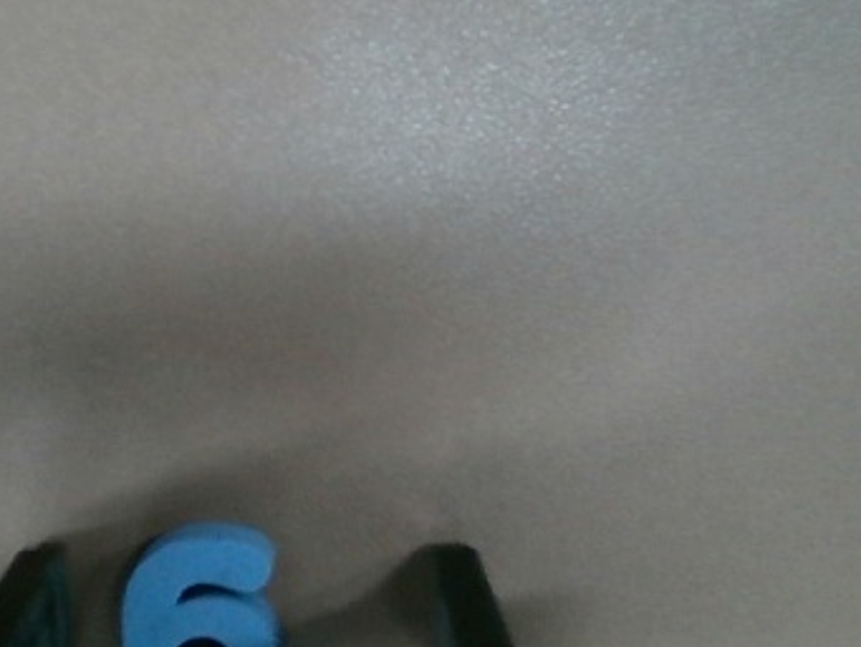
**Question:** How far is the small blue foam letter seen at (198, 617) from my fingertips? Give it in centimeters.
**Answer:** roughly 2.3 centimeters

